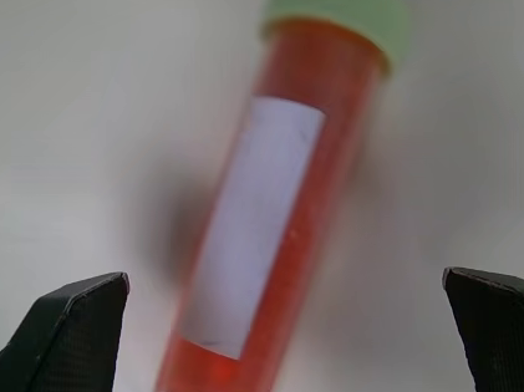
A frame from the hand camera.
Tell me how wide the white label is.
1.6 cm
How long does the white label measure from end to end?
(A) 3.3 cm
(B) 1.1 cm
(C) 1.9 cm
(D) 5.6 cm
D
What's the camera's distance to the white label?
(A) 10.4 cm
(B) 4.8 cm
A
